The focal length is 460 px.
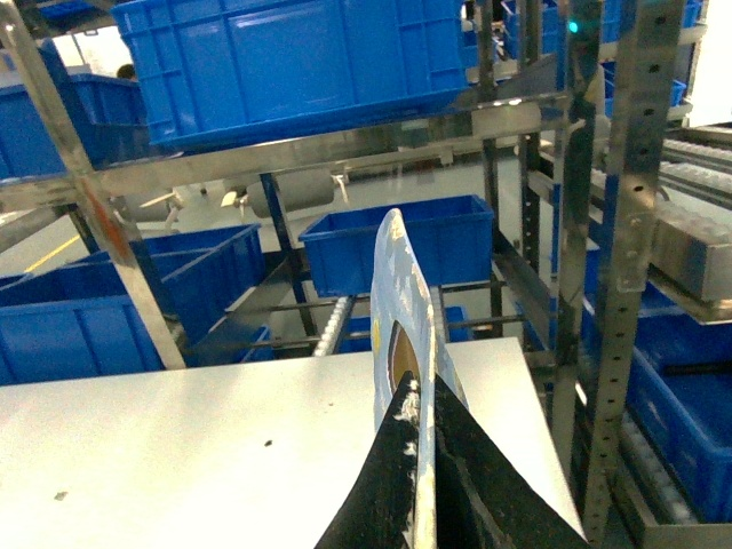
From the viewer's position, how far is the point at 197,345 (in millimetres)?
835

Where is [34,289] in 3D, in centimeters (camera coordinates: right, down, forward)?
(-83.2, 1.5, 109.9)

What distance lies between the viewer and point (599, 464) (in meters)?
0.871

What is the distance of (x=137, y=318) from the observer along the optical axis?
0.819 meters

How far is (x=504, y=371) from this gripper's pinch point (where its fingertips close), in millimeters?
585

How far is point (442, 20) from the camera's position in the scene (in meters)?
0.526

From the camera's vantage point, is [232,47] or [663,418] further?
[663,418]

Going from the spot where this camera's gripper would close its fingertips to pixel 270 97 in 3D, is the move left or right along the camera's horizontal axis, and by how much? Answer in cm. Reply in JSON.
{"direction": "left", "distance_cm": 14.2}

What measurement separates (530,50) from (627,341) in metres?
0.702

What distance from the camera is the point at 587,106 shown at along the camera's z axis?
548 mm

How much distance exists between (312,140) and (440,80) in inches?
6.61

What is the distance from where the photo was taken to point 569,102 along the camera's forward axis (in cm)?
54.5

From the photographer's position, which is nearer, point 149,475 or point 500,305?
point 149,475

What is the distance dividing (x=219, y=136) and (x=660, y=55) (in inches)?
21.35

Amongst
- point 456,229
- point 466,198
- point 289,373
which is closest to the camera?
point 289,373

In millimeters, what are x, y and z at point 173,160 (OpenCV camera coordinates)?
(-264, -158, 586)

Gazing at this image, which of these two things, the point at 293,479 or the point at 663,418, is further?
the point at 663,418

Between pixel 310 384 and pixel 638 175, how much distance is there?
542 mm

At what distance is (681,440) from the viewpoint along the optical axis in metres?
0.826

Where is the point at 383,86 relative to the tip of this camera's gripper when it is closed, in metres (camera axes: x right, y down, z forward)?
(-0.003, -0.259, 0.448)

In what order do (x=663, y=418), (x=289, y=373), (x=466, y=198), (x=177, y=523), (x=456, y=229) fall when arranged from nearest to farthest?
(x=177, y=523)
(x=289, y=373)
(x=663, y=418)
(x=456, y=229)
(x=466, y=198)

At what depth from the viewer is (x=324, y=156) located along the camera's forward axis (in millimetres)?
569

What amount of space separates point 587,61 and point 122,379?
2.729 feet

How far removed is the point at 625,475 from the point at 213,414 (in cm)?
78.0

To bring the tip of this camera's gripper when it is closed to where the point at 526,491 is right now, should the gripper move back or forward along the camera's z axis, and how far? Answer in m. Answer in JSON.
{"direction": "back", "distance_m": 0.034}

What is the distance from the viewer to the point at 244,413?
2.169 ft

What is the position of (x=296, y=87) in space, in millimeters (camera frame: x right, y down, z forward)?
(-100, -239, 556)
